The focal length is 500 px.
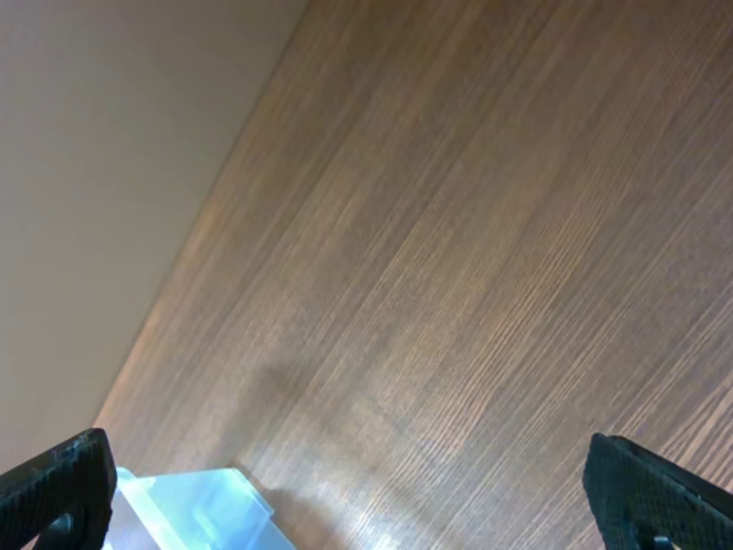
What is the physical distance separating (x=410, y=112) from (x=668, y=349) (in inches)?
11.45

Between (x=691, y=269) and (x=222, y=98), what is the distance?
18.33 inches

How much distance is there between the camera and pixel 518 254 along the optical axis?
0.40m

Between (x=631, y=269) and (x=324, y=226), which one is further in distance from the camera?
(x=324, y=226)

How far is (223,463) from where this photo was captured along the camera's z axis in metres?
0.51

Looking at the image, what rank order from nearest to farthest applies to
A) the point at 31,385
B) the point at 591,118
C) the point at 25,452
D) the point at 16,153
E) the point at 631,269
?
the point at 631,269
the point at 591,118
the point at 16,153
the point at 31,385
the point at 25,452

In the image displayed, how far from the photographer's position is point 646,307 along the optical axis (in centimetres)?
35.0

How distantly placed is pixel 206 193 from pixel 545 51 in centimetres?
38.5

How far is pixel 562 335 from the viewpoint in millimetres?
374

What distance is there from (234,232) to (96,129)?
16.5 centimetres

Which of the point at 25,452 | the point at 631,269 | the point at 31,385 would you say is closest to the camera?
the point at 631,269

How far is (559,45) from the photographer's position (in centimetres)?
40.6

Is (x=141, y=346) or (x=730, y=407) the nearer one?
(x=730, y=407)

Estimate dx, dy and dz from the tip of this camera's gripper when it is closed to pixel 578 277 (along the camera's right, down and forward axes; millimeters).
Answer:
(160, -33, 279)

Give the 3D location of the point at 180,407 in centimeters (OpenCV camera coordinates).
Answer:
(-20.7, 14.7, 54.9)

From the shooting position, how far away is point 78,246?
1.656ft

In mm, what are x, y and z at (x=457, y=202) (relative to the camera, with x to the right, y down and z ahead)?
(78, -63, 429)

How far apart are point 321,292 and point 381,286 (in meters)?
0.06

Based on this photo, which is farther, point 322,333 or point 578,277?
point 322,333

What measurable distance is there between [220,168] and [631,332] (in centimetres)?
45.1

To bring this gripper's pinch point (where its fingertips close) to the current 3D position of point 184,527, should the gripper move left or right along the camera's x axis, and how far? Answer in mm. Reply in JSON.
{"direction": "left", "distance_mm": 138}

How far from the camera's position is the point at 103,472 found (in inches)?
3.55

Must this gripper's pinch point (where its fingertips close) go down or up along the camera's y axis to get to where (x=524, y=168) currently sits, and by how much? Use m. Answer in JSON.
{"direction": "up", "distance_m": 0.121}

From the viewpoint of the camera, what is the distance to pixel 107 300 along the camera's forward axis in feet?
1.82

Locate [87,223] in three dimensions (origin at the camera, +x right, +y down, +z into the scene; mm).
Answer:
(-284, -52, 500)

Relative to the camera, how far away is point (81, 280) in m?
0.52

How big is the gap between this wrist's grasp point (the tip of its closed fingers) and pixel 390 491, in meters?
0.36
